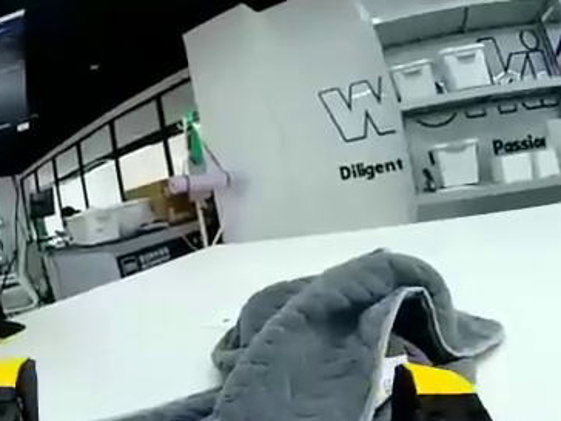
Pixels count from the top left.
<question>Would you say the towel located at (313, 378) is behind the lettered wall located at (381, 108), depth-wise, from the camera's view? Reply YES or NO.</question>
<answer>NO</answer>
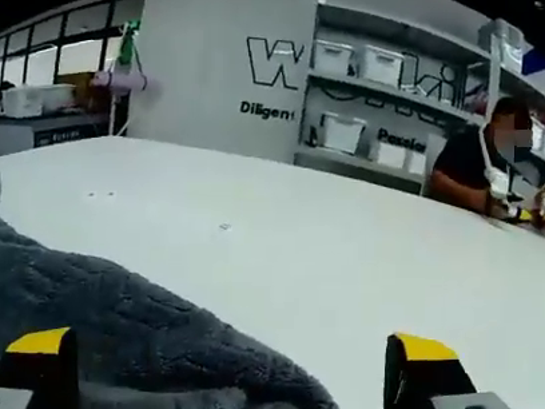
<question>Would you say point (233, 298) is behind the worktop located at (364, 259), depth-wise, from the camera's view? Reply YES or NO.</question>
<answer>NO</answer>
